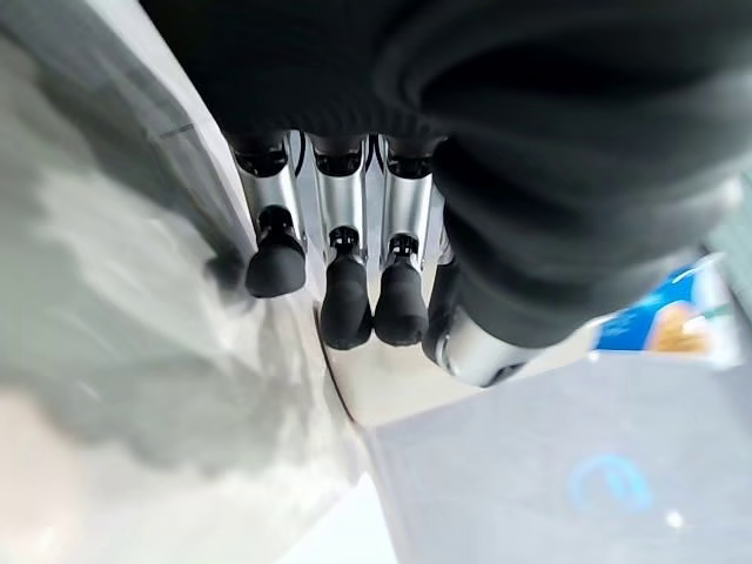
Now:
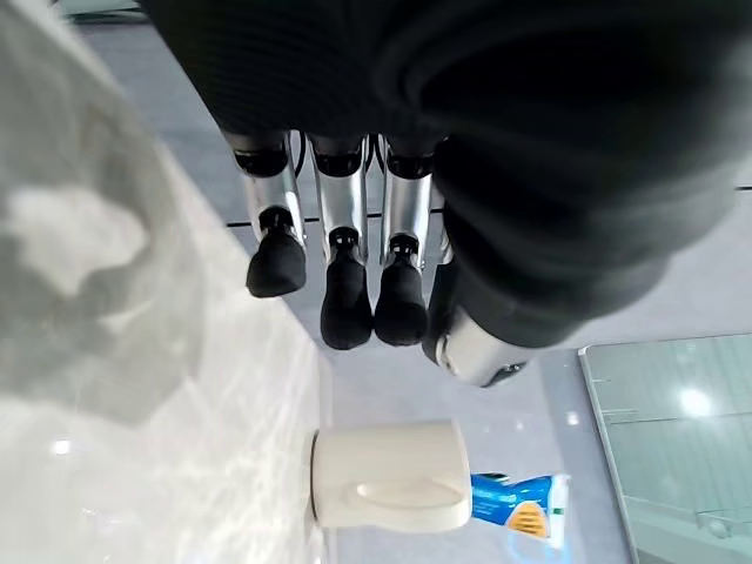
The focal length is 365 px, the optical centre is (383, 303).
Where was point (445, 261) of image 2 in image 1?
on the gripper
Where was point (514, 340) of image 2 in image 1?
on the gripper
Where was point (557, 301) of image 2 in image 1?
on the gripper
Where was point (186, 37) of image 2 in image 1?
on the gripper
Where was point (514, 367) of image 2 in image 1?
on the gripper
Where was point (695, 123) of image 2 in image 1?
on the gripper
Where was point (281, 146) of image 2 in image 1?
on the gripper
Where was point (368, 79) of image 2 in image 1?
on the gripper
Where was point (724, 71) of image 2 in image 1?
on the gripper
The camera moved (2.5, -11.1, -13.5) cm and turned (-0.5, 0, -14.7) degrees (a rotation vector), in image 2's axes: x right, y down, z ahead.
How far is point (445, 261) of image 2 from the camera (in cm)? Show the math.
Same point in image 1: it moves with the camera, so can't triangulate
Estimated depth ≈ 9.7 cm
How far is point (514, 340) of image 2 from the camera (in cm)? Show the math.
Same point in image 1: it moves with the camera, so can't triangulate
Estimated depth ≈ 8.8 cm
